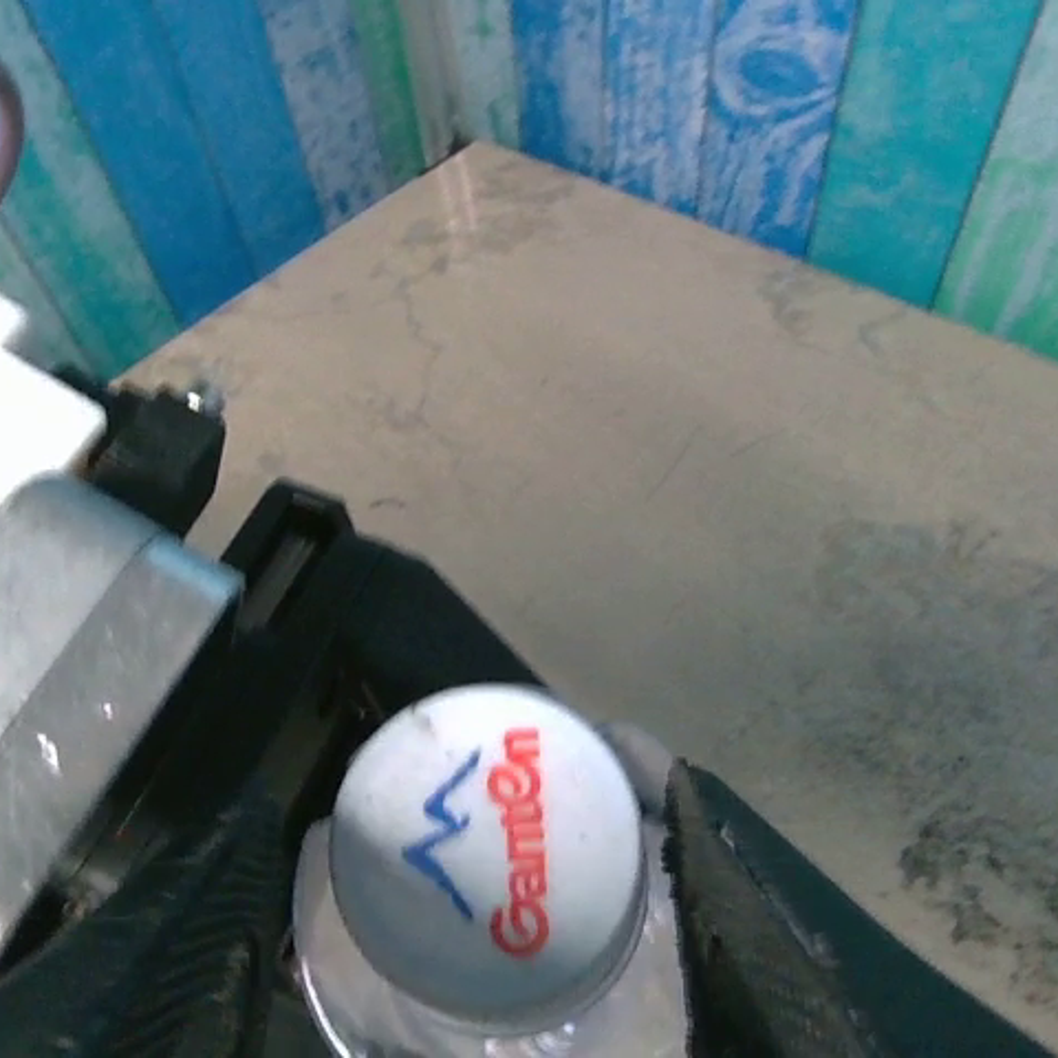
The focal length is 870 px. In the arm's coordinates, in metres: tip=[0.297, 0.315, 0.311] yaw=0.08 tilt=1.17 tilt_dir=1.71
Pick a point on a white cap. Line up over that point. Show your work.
White cap: pixel (488, 869)
Spot straight below the gripper: (474, 818)
Error right in the image ≈ 0.002 m
Error up in the image ≈ -0.009 m
Image right, in the arm's axes = (cos(yaw), sin(yaw)) = (cos(0.08), sin(0.08)) = (0.997, 0.080)
Image up, in the arm's axes = (-sin(yaw), cos(yaw)) = (-0.080, 0.997)
Move = error right × image right + error up × image up = 0.002 × (0.997, 0.080) + (-0.009) × (-0.080, 0.997) = (0.003, -0.009) m
New position = tip + move = (0.297, 0.315) + (0.003, -0.009) = (0.300, 0.306) m
Distance to move = √(0.003² + (-0.009)²) = 0.009 m
Lined up to begin with (within 0.02 m)? 0.009 < 0.02, so yes
